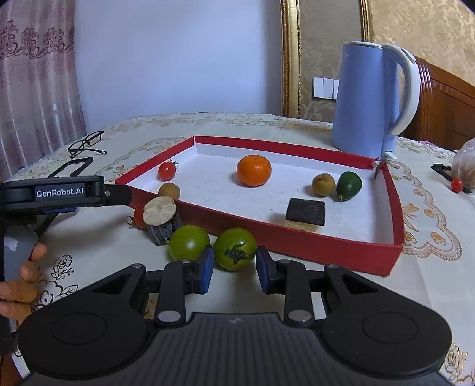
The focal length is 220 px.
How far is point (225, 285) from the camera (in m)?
0.161
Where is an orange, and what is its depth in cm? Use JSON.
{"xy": [254, 171], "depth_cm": 27.2}
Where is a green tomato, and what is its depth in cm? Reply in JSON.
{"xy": [234, 248], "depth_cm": 13.8}
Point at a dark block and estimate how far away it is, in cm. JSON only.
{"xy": [306, 211], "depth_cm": 18.5}
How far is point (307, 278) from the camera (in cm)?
7.9
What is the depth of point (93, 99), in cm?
106.5
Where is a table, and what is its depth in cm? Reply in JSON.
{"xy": [89, 237], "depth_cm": 20.8}
